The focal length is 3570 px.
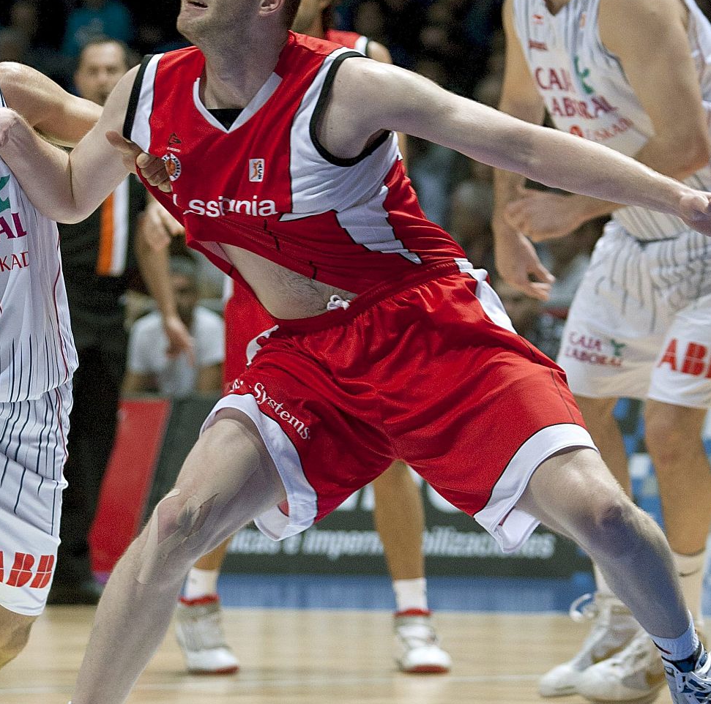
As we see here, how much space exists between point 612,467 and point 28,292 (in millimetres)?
3423

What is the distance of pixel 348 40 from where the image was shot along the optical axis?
12.4 metres

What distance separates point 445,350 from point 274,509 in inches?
20.7

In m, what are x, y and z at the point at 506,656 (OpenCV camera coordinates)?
(0.59, 1.18, 13.89)

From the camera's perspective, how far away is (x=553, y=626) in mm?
16024

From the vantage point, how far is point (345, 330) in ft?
25.4

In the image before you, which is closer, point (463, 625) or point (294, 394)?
point (294, 394)

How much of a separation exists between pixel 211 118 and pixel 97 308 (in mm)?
10587

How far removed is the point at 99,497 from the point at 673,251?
8340 millimetres

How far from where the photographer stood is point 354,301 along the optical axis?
7775 mm

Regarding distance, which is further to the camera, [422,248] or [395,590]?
[395,590]

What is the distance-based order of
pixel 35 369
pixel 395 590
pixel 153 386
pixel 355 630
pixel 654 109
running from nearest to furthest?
pixel 35 369
pixel 654 109
pixel 395 590
pixel 355 630
pixel 153 386

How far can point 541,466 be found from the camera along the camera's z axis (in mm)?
7298

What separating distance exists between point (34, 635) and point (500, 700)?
467 cm

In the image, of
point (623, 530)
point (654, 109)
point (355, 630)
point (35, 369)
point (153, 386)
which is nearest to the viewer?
point (623, 530)

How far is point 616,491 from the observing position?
7254mm

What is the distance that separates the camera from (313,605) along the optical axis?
59.4ft

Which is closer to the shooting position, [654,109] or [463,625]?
[654,109]

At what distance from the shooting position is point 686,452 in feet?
37.2

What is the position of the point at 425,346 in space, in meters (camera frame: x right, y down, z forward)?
(0.15, -0.01, 7.62)

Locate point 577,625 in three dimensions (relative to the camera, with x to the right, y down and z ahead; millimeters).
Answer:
(990, 1220, 15924)

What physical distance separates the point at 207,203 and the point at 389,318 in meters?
0.46

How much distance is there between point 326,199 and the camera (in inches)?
296
